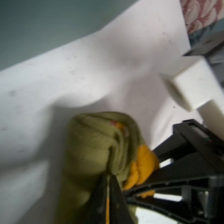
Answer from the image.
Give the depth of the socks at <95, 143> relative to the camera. 8.6 cm
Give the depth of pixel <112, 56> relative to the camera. 14.9 cm
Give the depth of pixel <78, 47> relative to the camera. 11.4 cm
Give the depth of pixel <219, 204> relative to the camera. 10.2 cm
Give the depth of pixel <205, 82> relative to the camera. 7.8 cm
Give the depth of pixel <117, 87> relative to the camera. 14.9 cm
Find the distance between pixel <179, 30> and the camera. 38.9 cm
